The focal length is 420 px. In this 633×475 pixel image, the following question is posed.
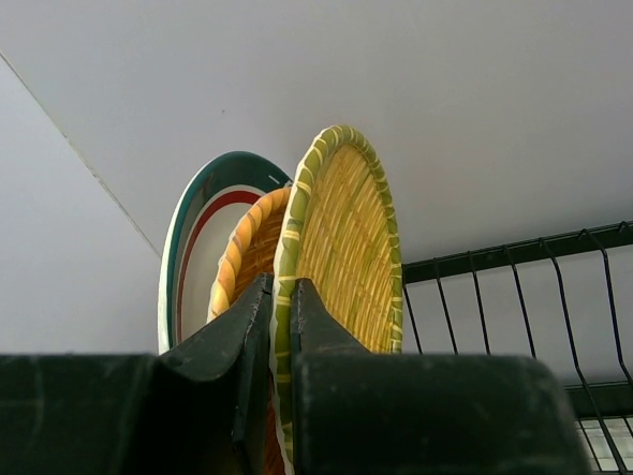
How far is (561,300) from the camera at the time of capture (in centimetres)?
31.4

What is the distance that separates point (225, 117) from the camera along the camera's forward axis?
25.2 cm

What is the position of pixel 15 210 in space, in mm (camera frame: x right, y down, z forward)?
(-168, -15, 226)

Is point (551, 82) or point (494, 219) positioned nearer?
point (551, 82)

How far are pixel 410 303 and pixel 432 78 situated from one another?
16.9 centimetres

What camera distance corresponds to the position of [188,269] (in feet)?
0.545

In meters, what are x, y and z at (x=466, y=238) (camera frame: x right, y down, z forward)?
(0.103, 0.001, 0.294)

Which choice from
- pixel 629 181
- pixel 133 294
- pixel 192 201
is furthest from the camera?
pixel 133 294

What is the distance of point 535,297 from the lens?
31.6cm

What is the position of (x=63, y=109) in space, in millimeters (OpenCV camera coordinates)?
(-156, -79, 253)

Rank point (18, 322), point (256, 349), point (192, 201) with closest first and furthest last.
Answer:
point (256, 349), point (192, 201), point (18, 322)

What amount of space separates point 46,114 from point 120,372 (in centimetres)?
28.3

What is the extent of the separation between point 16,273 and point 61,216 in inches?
1.82

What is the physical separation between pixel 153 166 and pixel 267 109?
3.47 inches

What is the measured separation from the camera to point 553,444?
30mm

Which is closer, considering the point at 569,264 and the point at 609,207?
the point at 609,207

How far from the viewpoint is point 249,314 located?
10.4cm

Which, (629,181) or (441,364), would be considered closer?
(441,364)

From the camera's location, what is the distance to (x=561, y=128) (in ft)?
0.784

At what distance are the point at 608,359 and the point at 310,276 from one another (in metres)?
0.309

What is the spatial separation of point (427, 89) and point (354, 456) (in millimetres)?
233

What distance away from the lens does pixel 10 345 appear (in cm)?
20.9

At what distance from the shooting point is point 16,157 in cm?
23.3
